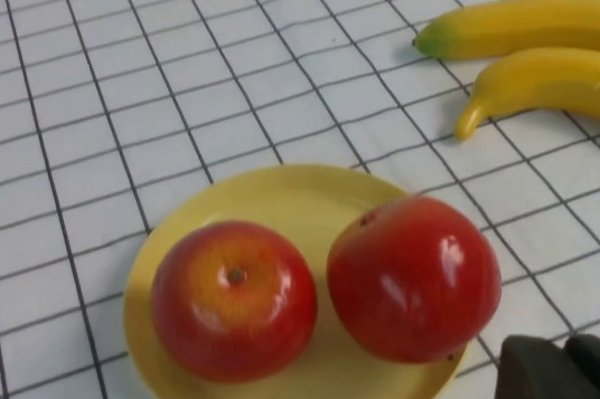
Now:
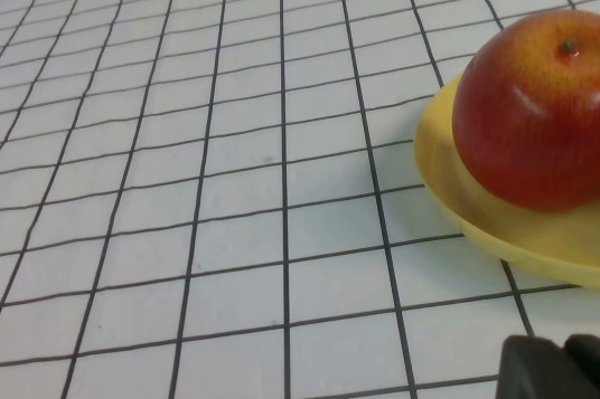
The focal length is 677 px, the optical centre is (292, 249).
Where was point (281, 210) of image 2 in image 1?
[2, 398]
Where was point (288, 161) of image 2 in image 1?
[0, 332]
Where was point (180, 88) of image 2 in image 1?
out of view
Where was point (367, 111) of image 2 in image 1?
[76, 256]
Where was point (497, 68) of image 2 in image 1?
[182, 293]
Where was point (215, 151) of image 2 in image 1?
out of view
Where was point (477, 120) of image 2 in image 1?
[173, 331]
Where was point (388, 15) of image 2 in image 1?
[81, 121]
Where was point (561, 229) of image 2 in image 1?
[259, 388]
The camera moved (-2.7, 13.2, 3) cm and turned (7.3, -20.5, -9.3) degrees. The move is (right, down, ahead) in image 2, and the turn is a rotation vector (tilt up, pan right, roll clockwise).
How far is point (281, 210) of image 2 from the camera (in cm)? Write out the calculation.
Match in image 1: (2, 398)
Lens distortion: small
Without the rotation = (2, 398) rotated by (-7.3, 20.5, 9.3) degrees = (230, 447)
Parallax in y = 447 − 210 = 237 px
Pixels from centre = 447 − 249 = 198 px
Depth = (focal length × move down − pixels from centre × move ahead) / parallax = (677 × 13.2 − 198 × 3) / 237 = (8936.4 − 594) / 237 = 8342.4 / 237 = 35.2 cm
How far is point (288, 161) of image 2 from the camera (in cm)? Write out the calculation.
Match in image 1: (0, 332)
Lens distortion: small
Without the rotation = (0, 332) rotated by (-7.3, 20.5, 9.3) degrees = (240, 384)
Parallax in y = 384 − 161 = 223 px
Pixels from centre = 384 − 249 = 135 px
Depth = (focal length × move down − pixels from centre × move ahead) / parallax = (677 × 13.2 − 135 × 3) / 223 = (8936.4 − 405) / 223 = 8531.4 / 223 = 38.3 cm
